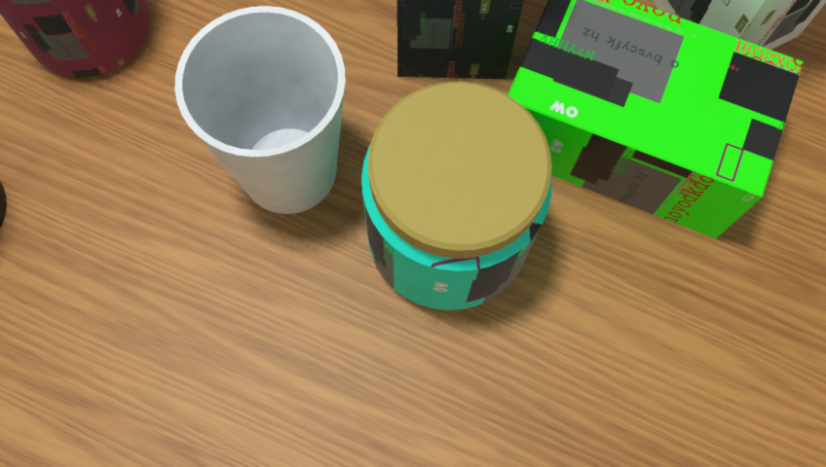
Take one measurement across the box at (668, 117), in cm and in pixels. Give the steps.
Physical span ≈ 12.4 cm
Opposite edges: (521, 65), (774, 155)
Span in pixels = √((774 - 521)² + (155 - 65)²) = 269 px
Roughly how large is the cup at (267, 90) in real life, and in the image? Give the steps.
Physical span ≈ 9.0 cm
Opposite edges: (209, 23), (335, 168)
Span in pixels = √((335 - 209)² + (168 - 23)²) = 192 px
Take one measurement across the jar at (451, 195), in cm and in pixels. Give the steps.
Physical span ≈ 7.9 cm
Opposite edges: (363, 200), (550, 191)
Span in pixels = √((550 - 363)² + (200 - 191)²) = 187 px
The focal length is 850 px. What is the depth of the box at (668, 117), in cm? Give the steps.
Depth = focal length · physical span / span in pixels = 850 · 12.4 / 269 = 39.2 cm
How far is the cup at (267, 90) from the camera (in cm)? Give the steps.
Depth = focal length · physical span / span in pixels = 850 · 9.0 / 192 = 39.8 cm
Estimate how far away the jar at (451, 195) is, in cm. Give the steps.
Depth = focal length · physical span / span in pixels = 850 · 7.9 / 187 = 35.9 cm
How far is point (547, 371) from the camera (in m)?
0.420
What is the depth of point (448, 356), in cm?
42.1
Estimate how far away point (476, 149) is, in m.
0.352
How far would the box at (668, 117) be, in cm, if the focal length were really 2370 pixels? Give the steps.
Depth = focal length · physical span / span in pixels = 2370 · 12.4 / 269 = 109.2 cm
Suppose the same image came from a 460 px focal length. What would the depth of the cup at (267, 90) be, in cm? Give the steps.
Depth = focal length · physical span / span in pixels = 460 · 9.0 / 192 = 21.6 cm
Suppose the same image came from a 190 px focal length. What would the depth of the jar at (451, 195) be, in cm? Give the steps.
Depth = focal length · physical span / span in pixels = 190 · 7.9 / 187 = 8.0 cm
